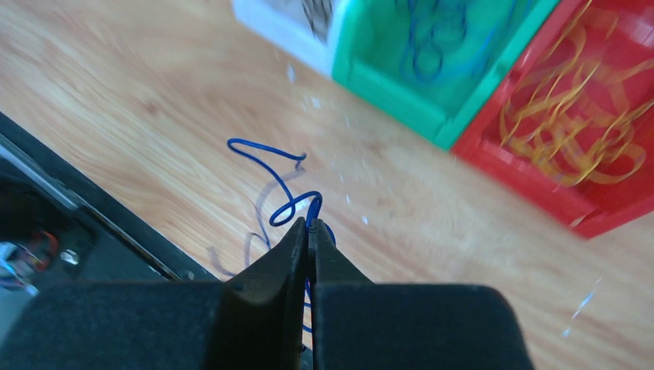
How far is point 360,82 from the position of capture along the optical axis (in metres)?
0.293

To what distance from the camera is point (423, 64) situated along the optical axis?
32.3cm

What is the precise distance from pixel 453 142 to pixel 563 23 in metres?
0.107

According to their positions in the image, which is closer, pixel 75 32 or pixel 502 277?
pixel 502 277

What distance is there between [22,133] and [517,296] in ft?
2.108

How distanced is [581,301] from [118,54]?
1.872 feet

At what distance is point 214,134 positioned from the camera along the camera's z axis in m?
0.380

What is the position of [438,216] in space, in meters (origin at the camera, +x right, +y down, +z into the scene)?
(0.108, 0.032, 0.312)

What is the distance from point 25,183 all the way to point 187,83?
26.8 centimetres

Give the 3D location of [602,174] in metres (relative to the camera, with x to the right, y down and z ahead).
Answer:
(0.226, -0.007, 0.266)

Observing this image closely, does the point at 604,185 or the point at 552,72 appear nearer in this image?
the point at 604,185

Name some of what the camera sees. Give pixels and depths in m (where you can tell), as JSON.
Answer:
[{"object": "wooden table", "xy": [116, 85], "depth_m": 0.421}, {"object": "thin blue cable", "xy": [270, 150]}]

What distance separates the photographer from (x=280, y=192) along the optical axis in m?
0.354

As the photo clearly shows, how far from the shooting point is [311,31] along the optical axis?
1.147 feet

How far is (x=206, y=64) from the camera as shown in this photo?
0.389 metres

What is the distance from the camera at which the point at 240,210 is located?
365mm

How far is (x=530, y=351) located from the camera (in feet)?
0.936

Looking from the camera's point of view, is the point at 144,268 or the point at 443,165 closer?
the point at 443,165
